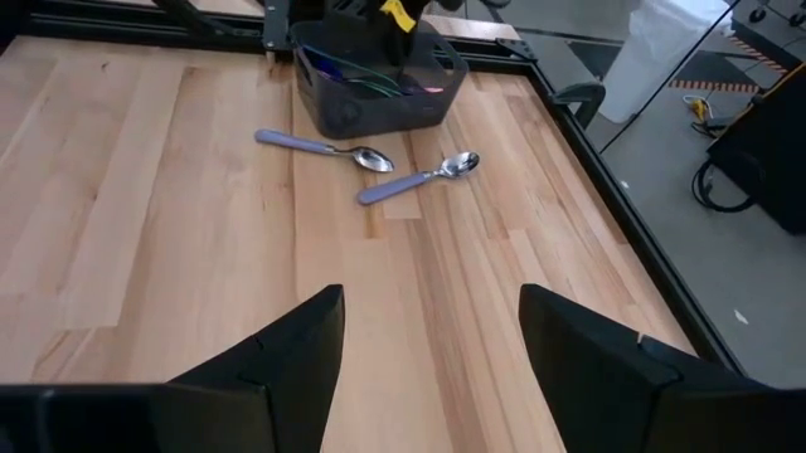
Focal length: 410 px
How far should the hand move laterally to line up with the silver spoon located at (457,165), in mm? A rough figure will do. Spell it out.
Right: sixty millimetres.

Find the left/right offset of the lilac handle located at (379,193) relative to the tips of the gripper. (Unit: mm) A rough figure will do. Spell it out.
Left: thirty-five millimetres.

